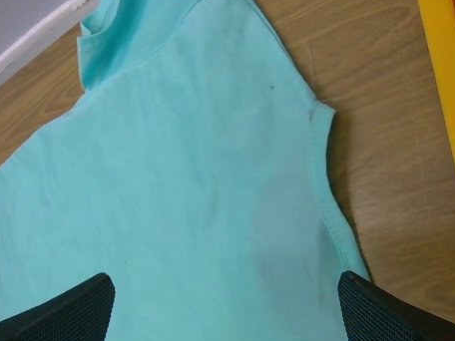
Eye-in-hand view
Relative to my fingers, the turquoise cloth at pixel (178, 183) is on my left.
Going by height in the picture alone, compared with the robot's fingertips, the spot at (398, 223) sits higher.
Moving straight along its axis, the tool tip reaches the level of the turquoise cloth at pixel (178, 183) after 6.2 inches.
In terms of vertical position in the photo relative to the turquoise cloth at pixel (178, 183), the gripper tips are further down.
